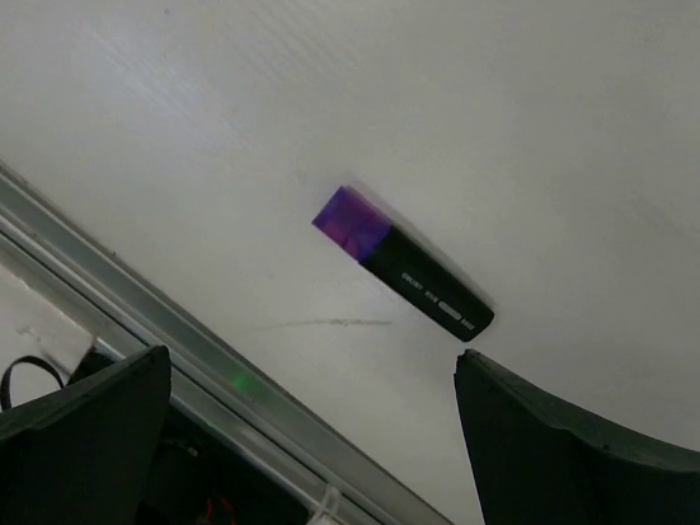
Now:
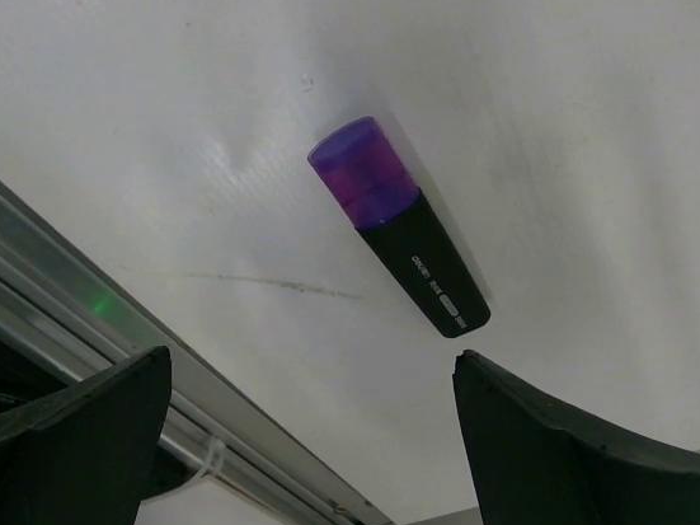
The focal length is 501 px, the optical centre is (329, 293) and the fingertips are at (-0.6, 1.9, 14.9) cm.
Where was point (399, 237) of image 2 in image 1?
[388, 260]
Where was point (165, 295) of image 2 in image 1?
[259, 349]
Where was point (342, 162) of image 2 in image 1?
[330, 216]
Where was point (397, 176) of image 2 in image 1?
[370, 216]
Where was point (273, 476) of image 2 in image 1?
out of view
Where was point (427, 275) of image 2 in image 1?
[420, 287]
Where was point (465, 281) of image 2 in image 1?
[457, 288]
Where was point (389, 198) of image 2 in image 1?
[371, 233]
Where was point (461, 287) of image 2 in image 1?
[457, 294]
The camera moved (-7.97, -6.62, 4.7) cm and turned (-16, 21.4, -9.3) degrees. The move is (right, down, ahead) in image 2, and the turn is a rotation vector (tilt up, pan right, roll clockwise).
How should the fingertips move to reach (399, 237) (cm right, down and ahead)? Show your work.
Match in image 1: (388, 260)
Lens distortion: small
With the camera's turn undone = (388, 260) rotated by (16, -21.4, 9.3) degrees = (213, 104)
Shift in x = 213 - 399 = -186 px
Pixels from centre = 213 - 329 = -116 px
Depth = (focal length * move right - pixels from centre * move ahead) / shift = (501 * (-7.97) - (-116) * 4.7) / (-186) = (-3992.97 - (-545.2)) / (-186) = -3447.77 / (-186) = 18.5 cm
Right of the camera = (x - centre x) * depth / focal length = (399 - 329) * 18.5 / 501 = 2.6 cm
Down from the camera = (y - centre y) * depth / focal length = (237 - 293) * 18.5 / 501 = -2.1 cm
From the fingertips = (right, down, depth) - fingertips = (2.6, -2.1, 18.5) - (-0.6, 1.9, 14.9) = (3.2, -4.0, 3.6) cm
Between the fingers? no
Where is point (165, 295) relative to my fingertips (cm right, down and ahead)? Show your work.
Match in image 1: (259, 349)
Lens distortion: small
With the camera's turn undone = (259, 349) rotated by (16, -21.4, 9.3) degrees = (47, 174)
Shift in y = 174 - 295 = -121 px
Pixels from centre = 174 - 293 = -119 px
Depth = (focal length * move down - pixels from centre * move ahead) / shift = (501 * (-6.62) - (-119) * 4.7) / (-121) = (-3316.62 - (-559.3)) / (-121) = -2757.32 / (-121) = 22.8 cm
Right of the camera = (x - centre x) * depth / focal length = (165 - 329) * 22.8 / 501 = -7.5 cm
Down from the camera = (y - centre y) * depth / focal length = (295 - 293) * 22.8 / 501 = 0.1 cm
From the fingertips = (right, down, depth) - fingertips = (-7.5, 0.1, 22.8) - (-0.6, 1.9, 14.9) = (-6.9, -1.8, 7.9) cm
Between the fingers? no
